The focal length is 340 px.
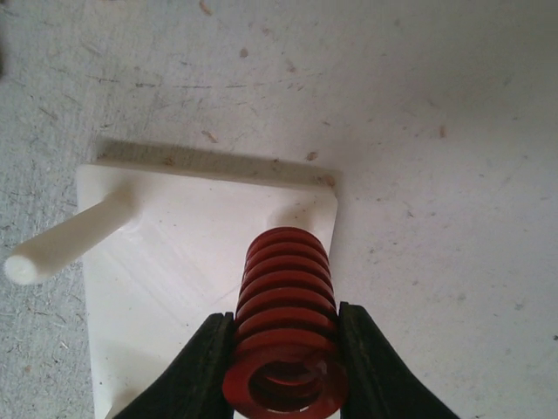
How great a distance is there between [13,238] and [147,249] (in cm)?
7.6

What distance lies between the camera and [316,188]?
0.163 m

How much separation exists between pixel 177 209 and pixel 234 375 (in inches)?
4.08

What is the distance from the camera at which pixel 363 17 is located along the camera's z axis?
0.142 meters

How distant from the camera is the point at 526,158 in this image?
0.158m

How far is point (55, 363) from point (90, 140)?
0.143 m

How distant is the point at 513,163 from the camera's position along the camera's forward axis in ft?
0.522

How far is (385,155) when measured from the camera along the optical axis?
0.525 feet

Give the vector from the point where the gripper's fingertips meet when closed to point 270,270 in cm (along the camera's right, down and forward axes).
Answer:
(-0.3, -1.5, 0.5)

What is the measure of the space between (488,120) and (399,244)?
0.071 meters

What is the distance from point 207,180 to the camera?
0.527ft

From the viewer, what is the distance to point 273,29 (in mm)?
144

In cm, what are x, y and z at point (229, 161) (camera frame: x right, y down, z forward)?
(-2.3, -2.3, 16.3)

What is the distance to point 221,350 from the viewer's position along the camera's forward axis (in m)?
0.074

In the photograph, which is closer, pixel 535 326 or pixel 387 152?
pixel 387 152

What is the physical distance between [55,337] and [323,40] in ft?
0.722

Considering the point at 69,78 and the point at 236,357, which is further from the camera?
the point at 69,78

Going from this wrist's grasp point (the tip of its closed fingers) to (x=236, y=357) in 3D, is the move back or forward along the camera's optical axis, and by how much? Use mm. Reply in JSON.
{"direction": "back", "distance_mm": 17}

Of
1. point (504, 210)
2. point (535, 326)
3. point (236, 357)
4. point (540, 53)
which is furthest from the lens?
point (535, 326)

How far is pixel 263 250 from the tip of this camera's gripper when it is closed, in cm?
2.3

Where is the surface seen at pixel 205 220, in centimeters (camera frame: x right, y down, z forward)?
(-3.5, 0.6, 16.8)

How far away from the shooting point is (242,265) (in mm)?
174

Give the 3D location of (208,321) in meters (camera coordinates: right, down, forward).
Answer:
(-0.016, 0.027, 0.081)

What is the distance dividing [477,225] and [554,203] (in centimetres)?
3.7

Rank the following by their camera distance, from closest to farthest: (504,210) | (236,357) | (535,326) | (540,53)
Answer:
(236,357) < (540,53) < (504,210) < (535,326)

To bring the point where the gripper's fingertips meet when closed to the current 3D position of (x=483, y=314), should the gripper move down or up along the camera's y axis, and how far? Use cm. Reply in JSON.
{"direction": "down", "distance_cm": 2.6}
